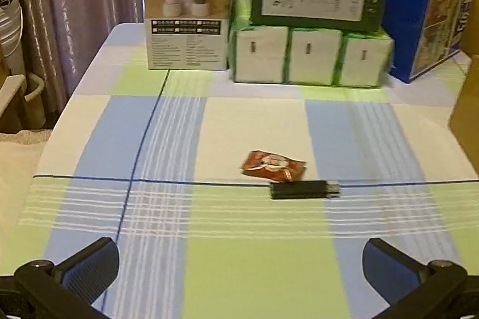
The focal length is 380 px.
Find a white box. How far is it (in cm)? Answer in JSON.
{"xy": [187, 10], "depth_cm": 53.8}
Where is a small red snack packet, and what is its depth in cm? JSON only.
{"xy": [273, 164], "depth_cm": 43.2}
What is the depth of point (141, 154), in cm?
45.2
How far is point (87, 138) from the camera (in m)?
0.469
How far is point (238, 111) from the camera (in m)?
0.532
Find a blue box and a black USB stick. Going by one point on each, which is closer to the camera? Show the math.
Blue box: at (432, 12), depth ≈ 54.3 cm
Black USB stick: at (304, 189), depth ≈ 41.7 cm
Compare the depths: 41.7 < 54.3
Closer: black USB stick
